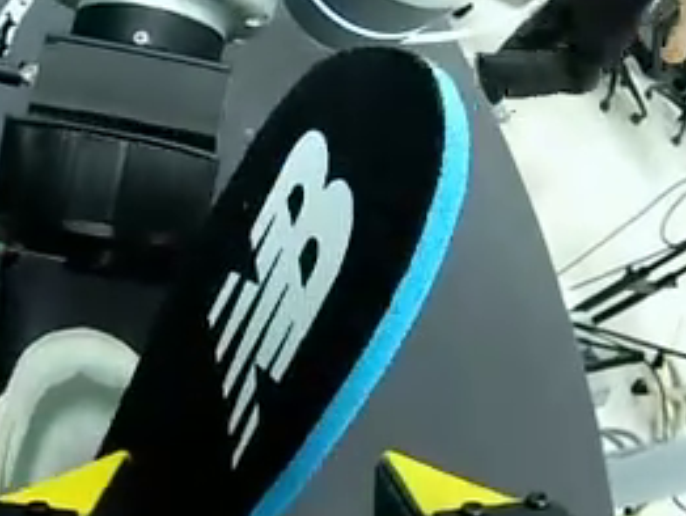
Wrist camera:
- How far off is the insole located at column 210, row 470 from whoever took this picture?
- Roughly 99 millimetres.
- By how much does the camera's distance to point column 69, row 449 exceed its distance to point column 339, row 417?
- Roughly 96 millimetres.
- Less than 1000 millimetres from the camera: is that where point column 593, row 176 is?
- No.
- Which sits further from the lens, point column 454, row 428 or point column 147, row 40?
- Point column 454, row 428.
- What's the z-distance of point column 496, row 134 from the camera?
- Roughly 537 millimetres.
